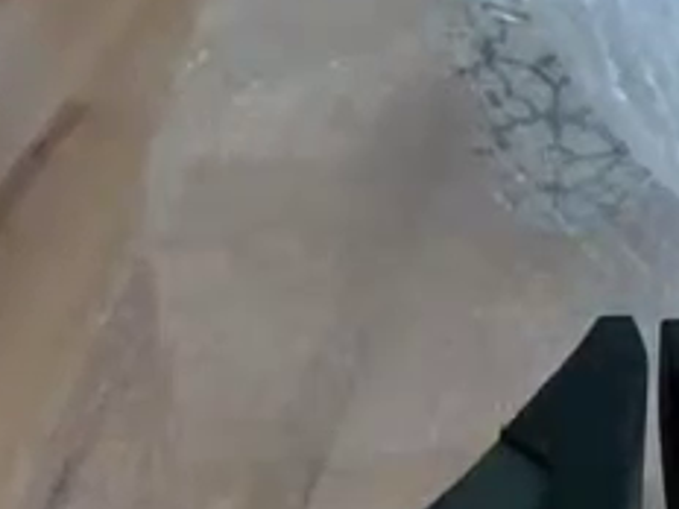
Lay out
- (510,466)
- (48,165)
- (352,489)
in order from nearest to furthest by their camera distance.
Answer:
(510,466), (352,489), (48,165)

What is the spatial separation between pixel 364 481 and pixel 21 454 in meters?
0.098

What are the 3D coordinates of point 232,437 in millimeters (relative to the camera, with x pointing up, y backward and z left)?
(-52, -288, 28)

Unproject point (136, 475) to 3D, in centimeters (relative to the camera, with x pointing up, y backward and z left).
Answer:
(-6.1, -28.6, 5.4)

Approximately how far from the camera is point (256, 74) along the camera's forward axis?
37.8 centimetres

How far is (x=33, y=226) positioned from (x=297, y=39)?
0.118 metres

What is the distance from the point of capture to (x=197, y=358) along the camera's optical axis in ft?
1.003

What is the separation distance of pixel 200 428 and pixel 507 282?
0.100 metres

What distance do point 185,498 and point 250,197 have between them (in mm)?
107

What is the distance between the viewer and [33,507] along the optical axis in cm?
28.7

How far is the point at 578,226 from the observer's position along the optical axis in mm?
309

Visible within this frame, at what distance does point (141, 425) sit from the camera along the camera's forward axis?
29.6 centimetres

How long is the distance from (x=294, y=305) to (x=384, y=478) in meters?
0.067

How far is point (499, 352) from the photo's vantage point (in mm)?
287

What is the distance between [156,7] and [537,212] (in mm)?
190

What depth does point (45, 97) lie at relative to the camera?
1.272 feet

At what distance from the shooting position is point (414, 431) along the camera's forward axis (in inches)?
10.92

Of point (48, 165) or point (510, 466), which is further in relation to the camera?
point (48, 165)

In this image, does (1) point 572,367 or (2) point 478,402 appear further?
(2) point 478,402

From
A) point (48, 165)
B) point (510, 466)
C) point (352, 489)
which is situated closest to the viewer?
point (510, 466)

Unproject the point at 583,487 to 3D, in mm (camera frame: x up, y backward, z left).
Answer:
(-16, -65, -17)

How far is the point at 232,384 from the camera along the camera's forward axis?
298mm
